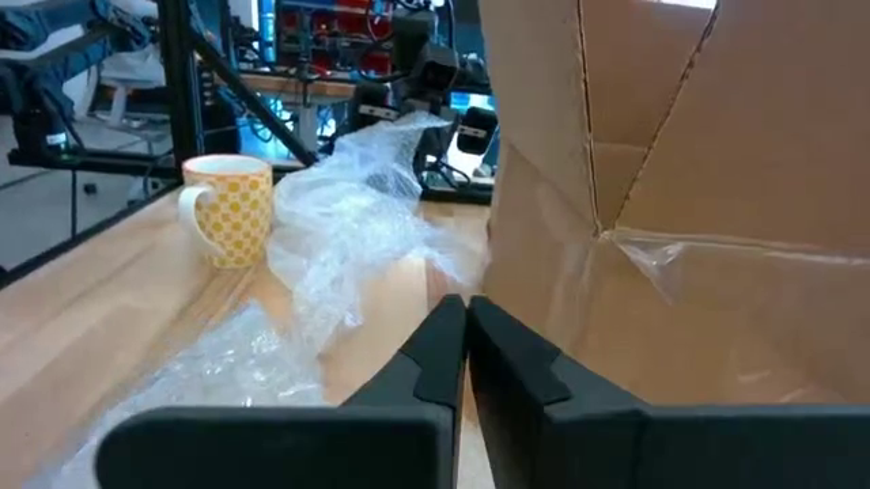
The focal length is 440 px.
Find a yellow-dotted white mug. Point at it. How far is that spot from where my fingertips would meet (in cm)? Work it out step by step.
Where the fingertips would meet: at (478, 321), depth ≈ 10.9 cm
Yellow-dotted white mug: at (233, 204), depth ≈ 40.8 cm
Forward = object depth - fingertip depth = 40.8 - 10.9 = 29.9 cm
Right of the fingertips ≈ -19.9 cm
Down from the fingertips ≈ -5.8 cm
Total distance = √(forward² + right² + down²) = √(29.9² + (-19.9)² + (-5.8)²) = 36.4 cm
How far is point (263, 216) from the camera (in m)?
0.44
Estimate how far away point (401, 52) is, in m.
0.57
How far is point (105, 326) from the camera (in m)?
0.36
